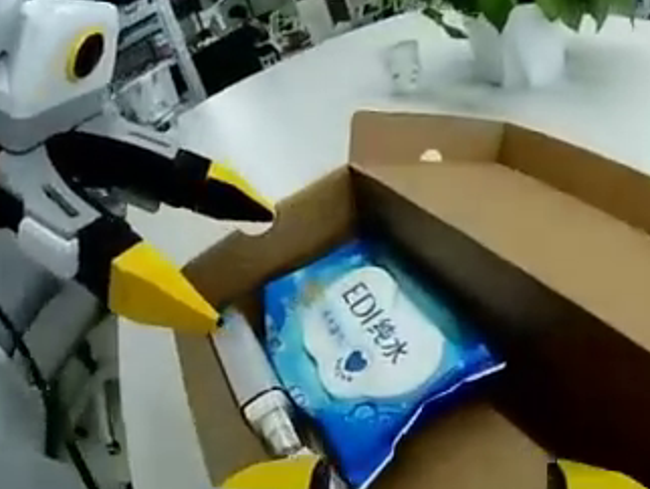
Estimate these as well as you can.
Does the spot at pixel <350, 11> sit beyond the 3400 millimeters mark from the camera? Yes or no?
Yes.
How much is the distance from the spot at pixel <509, 229> to the spot at pixel <588, 316>? [mm]
Roughly 82 millimeters.
How far is the spot at pixel <562, 150> from where the picture was taken? [mm]
Roughly 292 millimeters.
What is the distance between the camera and the spot at pixel <570, 342>? [mm]
Roughly 147 millimeters.
How far back from the lens is the spot at pixel <588, 316>? [mm]
Roughly 133 millimeters.
From the camera's point of view, which is nearer: the spot at pixel <77, 251> or the spot at pixel <453, 469>?
The spot at pixel <77, 251>.
I'd like to know the distance between the spot at pixel <562, 150> and the spot at pixel <570, 342>. [mm]
Roughly 205 millimeters.
Say the depth of the spot at pixel <509, 229>. [mm]
Roughly 208 millimeters.
